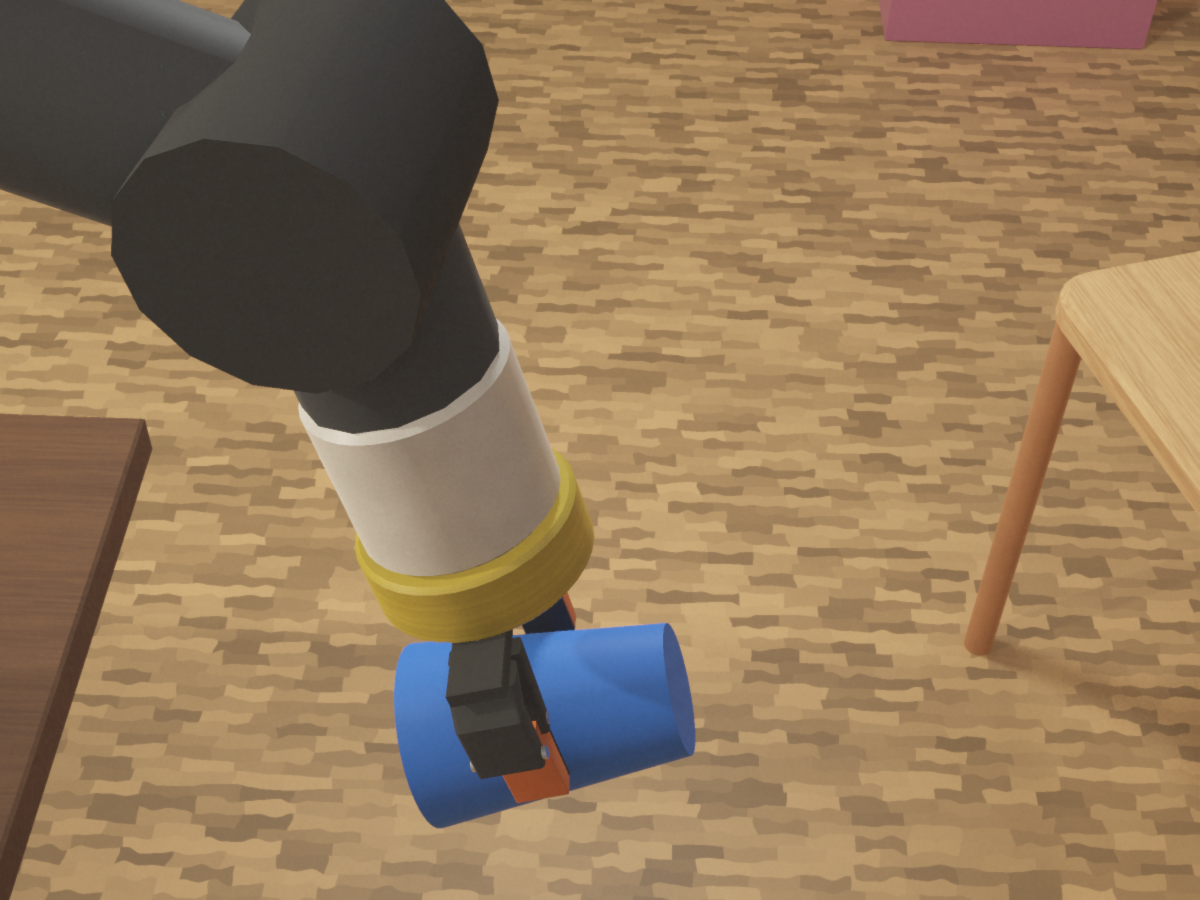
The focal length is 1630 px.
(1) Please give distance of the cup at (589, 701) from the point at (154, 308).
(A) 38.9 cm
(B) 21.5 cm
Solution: (B) 21.5 cm
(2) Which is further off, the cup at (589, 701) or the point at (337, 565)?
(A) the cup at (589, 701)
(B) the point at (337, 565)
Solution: (B) the point at (337, 565)
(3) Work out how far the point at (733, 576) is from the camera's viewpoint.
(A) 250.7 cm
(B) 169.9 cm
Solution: (B) 169.9 cm
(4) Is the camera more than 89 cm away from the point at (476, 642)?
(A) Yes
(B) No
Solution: (B) No
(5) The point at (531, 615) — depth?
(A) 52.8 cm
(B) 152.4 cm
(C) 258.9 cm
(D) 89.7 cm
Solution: (A) 52.8 cm
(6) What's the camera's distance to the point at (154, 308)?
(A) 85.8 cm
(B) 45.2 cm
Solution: (B) 45.2 cm
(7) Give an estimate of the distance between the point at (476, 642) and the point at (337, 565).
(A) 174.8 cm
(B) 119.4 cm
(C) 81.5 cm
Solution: (B) 119.4 cm
